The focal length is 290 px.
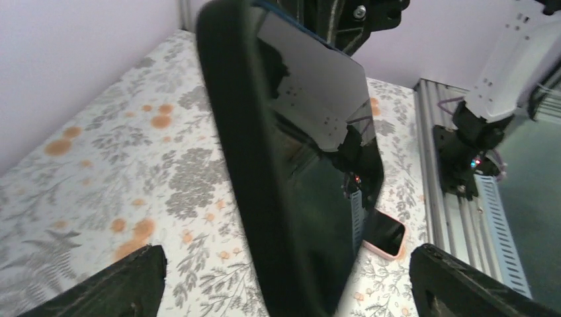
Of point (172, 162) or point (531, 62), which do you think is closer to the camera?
point (531, 62)

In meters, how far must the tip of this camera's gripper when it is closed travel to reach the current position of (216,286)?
0.342

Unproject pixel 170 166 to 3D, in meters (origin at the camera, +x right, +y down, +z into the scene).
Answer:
(-0.200, 0.015, 0.515)

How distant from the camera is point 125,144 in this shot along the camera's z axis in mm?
533

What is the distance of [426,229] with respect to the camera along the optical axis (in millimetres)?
499

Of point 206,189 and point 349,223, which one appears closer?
point 349,223

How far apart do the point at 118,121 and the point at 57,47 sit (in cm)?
15.7

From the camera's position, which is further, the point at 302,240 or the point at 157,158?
the point at 157,158

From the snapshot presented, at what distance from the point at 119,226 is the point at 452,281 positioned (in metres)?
0.465

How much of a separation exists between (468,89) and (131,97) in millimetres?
894

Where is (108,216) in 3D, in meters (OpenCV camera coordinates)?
(-0.267, 0.090, 0.437)

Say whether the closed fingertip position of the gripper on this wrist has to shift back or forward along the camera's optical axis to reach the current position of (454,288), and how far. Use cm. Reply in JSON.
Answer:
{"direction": "back", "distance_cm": 2.4}

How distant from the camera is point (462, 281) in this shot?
0.067m

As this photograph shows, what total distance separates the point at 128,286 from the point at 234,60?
64mm

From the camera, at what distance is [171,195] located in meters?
0.477

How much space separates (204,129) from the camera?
0.587 metres

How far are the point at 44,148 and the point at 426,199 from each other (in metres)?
0.706

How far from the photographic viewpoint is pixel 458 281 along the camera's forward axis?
69 millimetres

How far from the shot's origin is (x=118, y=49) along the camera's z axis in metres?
0.641

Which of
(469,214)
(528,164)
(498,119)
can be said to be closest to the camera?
(498,119)

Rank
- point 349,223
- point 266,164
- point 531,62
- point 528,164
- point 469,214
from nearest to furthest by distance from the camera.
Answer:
point 266,164, point 349,223, point 531,62, point 469,214, point 528,164

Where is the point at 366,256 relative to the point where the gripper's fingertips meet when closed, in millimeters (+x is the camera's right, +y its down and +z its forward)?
(132, 122, 357)

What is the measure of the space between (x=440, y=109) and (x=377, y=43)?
246mm

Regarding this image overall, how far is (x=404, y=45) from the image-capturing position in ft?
2.538

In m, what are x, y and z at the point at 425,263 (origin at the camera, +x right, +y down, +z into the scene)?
(0.043, 0.032, 0.085)

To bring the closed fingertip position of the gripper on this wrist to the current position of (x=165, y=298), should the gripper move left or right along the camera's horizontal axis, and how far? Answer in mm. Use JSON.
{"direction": "left", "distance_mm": 155}

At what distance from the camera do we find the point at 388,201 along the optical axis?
1.732ft
